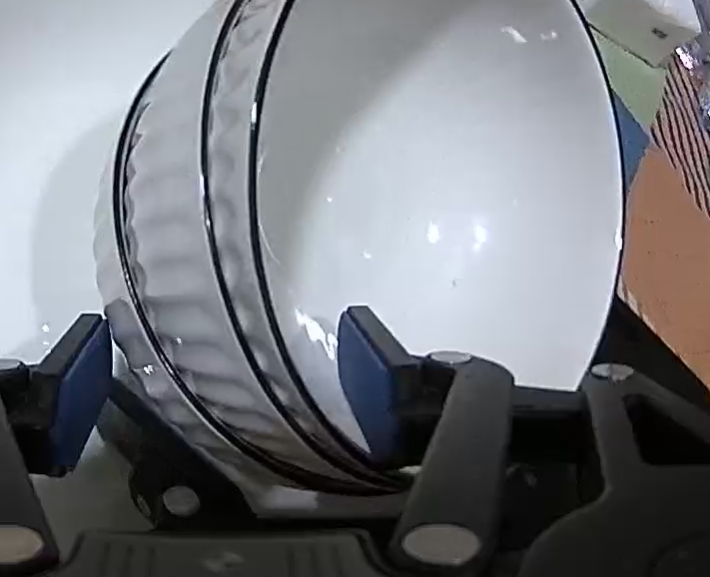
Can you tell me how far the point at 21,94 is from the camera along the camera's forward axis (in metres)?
0.19

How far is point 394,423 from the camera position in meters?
0.12

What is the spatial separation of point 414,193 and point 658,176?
30.9 cm

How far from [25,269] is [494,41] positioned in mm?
141

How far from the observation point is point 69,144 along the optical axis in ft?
0.68

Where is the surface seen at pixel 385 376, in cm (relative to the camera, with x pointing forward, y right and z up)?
(12.0, 0.5, -1.4)

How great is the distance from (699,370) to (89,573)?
1.374 feet

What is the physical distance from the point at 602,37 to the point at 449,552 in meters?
0.47

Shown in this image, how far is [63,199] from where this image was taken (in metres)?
0.20

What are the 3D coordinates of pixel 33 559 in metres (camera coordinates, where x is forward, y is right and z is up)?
(0.060, -0.027, -0.026)

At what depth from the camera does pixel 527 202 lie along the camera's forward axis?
0.645ft

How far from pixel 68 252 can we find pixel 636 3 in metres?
0.39

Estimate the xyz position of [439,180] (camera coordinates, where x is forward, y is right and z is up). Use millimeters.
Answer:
(199, 23, 29)

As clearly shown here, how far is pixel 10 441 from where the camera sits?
77 mm

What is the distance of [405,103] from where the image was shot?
192mm

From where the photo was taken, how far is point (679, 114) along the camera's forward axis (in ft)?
1.62

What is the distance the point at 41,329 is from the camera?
19.2 cm
